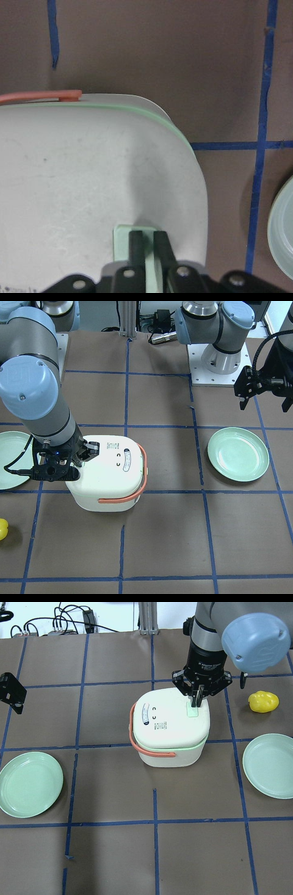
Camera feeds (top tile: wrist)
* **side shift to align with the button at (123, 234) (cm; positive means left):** 1.5
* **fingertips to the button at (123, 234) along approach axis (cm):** 0.5
